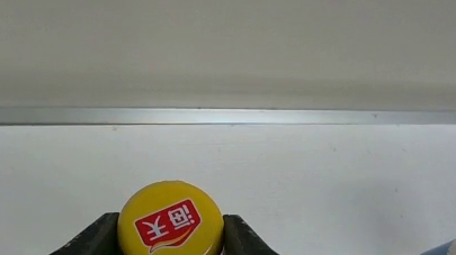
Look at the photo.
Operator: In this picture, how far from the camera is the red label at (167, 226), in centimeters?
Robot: approximately 12.9 cm
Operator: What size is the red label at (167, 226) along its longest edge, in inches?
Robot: approximately 0.7 in
